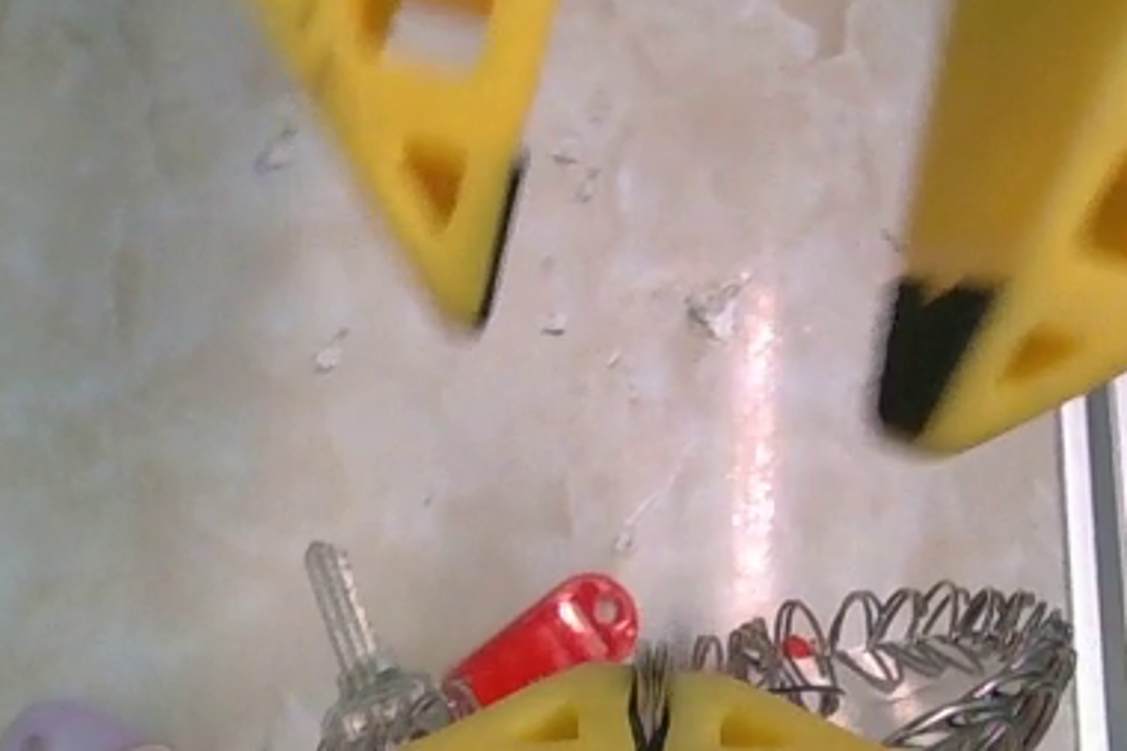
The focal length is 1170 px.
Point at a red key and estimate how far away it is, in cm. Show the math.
Position in the image: (579, 624)
Edges: (454, 665), (632, 607)
Apparent size = sqrt((632 - 454)^2 + (665 - 607)^2) = 187 px
Real size ≈ 4.1 cm
Depth = focal length * real size / apparent size = 1170 * 4.1 / 187 = 25.7 cm
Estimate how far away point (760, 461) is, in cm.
29.1
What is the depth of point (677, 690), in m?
0.086
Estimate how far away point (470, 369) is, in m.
0.277
